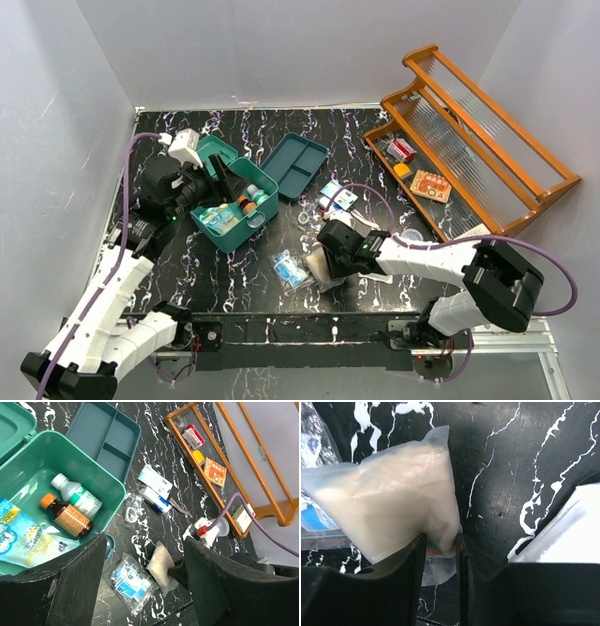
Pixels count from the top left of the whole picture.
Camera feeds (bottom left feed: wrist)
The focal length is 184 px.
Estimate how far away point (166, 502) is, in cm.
48.7
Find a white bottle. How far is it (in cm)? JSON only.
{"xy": [77, 496], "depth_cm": 34.6}
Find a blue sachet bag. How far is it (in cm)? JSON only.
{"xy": [23, 542], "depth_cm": 30.2}
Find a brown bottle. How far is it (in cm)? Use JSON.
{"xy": [69, 517], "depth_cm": 33.1}
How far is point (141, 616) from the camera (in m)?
0.416
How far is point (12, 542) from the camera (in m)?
0.297
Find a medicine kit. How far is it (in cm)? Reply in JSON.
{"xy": [108, 483], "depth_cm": 32.5}
